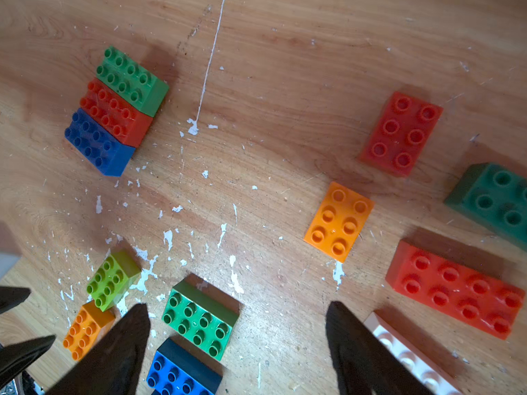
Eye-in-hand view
The blue brick @ (106,153) is not as close as the orange brick @ (345,208) to which side edge of the photo, left or right?
=> Right
Scanning this photo from top to bottom, which do you reach first, the blue brick @ (106,153) or the dark green lego brick @ (127,78)?
=> The dark green lego brick
Of the right or left border of the picture, which does the blue brick @ (106,153) sit nearer to?
=> Left
Reading this photo right to left, which comes first, the orange brick @ (345,208) or the dark green lego brick @ (127,78)?
=> The orange brick
Suppose I mirror this picture across its horizontal axis. Would the dark green lego brick @ (127,78) then appear on the left or right?
=> Left
